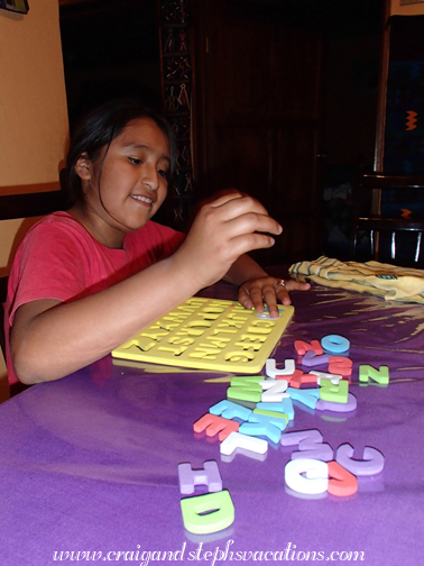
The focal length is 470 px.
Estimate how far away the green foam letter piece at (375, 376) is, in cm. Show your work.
Edge pixels: (358, 374), (389, 375)
True size ≈ 4.1 cm
Size in pixels = √((389 - 358)² + (375 - 374)²) = 31 px
Depth = focal length · true size / size in pixels = 470 · 4.1 / 31 = 62.2 cm
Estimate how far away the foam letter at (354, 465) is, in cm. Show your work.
Edge pixels: (335, 457), (384, 465)
True size ≈ 4.6 cm
Size in pixels = √((384 - 335)² + (465 - 457)²) = 50 px
Depth = focal length · true size / size in pixels = 470 · 4.6 / 50 = 43.2 cm
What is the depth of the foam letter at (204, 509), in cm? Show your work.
Edge pixels: (182, 519), (234, 508)
True size ≈ 4.2 cm
Size in pixels = √((234 - 182)² + (519 - 508)²) = 53 px
Depth = focal length · true size / size in pixels = 470 · 4.2 / 53 = 37.2 cm
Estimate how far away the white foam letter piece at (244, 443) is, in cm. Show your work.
Edge pixels: (220, 445), (267, 443)
True size ≈ 4.8 cm
Size in pixels = √((267 - 220)² + (445 - 443)²) = 47 px
Depth = focal length · true size / size in pixels = 470 · 4.8 / 47 = 48.0 cm
